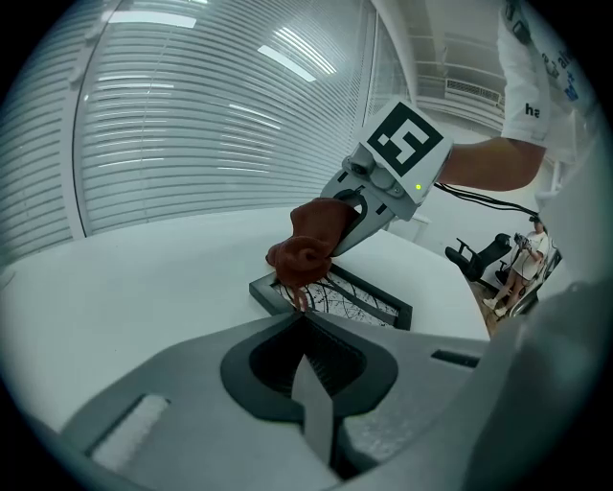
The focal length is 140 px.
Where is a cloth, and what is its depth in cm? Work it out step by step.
Location: (301, 260)
Endpoints: (284, 284), (334, 199)
Size in pixels = √((334 - 284)² + (284 - 199)²) = 99 px
Actual size ≈ 12.1 cm
Distance from the camera = focal length · actual size / size in pixels = 140 · 12.1 / 99 = 17.1 cm
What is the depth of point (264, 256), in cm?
21.4
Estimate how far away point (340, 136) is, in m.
0.586
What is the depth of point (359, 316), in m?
0.136
